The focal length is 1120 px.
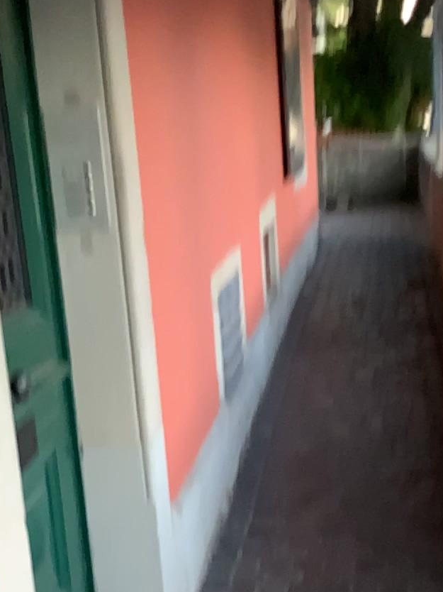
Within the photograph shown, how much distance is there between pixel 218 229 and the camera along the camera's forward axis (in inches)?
168

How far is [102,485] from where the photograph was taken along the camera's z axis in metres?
2.74

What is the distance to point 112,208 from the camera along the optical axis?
2747 millimetres

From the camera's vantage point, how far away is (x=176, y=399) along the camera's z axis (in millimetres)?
3466

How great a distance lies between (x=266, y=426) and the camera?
479 cm

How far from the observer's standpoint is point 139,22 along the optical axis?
3002mm

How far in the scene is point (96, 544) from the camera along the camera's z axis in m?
2.72

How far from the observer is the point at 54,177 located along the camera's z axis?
2703mm
